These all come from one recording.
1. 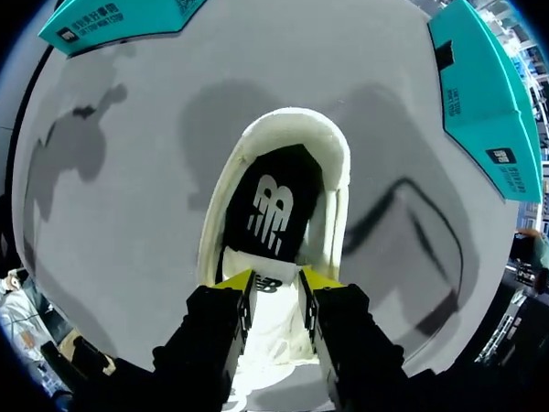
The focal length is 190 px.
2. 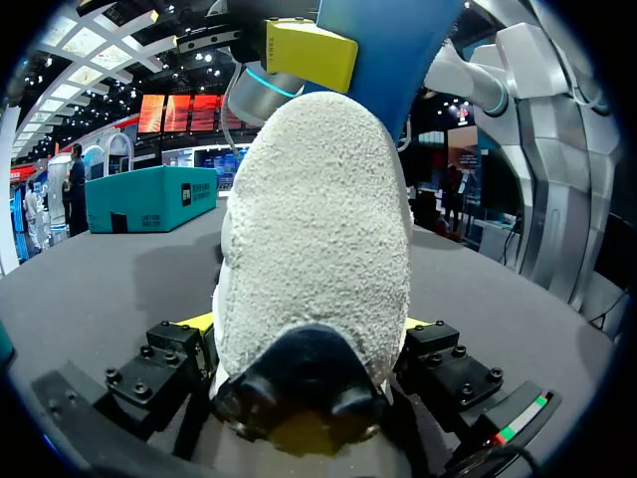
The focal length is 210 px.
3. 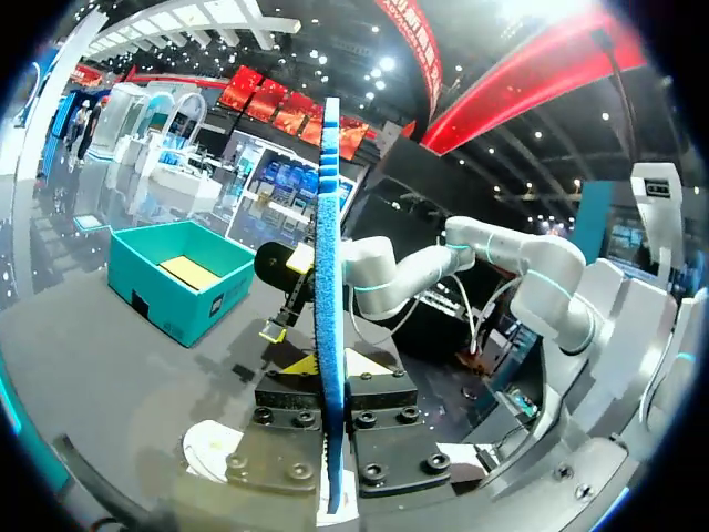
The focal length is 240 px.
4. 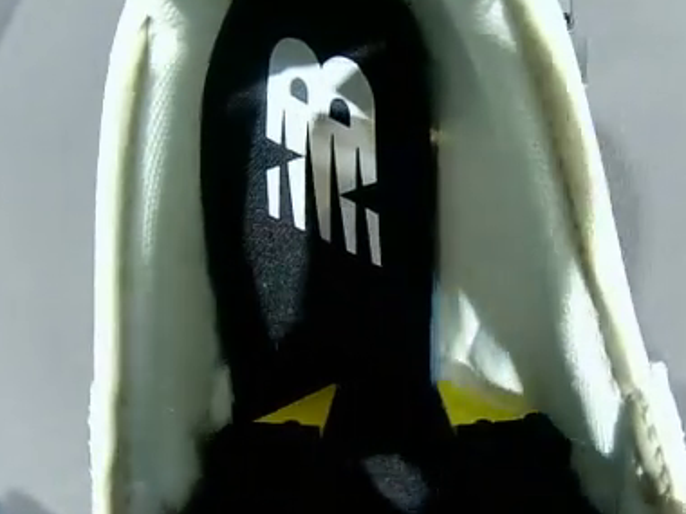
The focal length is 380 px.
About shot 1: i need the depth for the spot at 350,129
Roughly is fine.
I'd estimate 7in.
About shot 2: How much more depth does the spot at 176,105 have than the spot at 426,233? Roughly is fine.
It's 130in deeper.
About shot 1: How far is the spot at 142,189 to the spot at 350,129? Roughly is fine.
roughly 9in
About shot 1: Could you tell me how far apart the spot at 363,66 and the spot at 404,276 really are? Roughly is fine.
They're about 11in apart.
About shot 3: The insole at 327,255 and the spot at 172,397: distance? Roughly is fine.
~16in
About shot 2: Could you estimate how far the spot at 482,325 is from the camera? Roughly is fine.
Close to 5in.
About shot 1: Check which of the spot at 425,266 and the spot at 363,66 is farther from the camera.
I think the spot at 425,266.
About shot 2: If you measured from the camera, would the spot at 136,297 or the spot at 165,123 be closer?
The spot at 136,297 is in front.
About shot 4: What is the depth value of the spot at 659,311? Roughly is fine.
Around 5in.
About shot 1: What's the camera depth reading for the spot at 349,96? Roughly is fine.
Roughly 7in from the viewpoint.
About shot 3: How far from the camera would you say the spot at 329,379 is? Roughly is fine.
The camera is 3in from the spot at 329,379.
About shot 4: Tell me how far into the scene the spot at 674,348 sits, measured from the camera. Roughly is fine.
Approximately 5in.
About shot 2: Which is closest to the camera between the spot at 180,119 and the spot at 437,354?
The spot at 437,354 is the nearer one.
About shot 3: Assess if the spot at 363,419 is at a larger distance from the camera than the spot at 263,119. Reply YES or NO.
NO
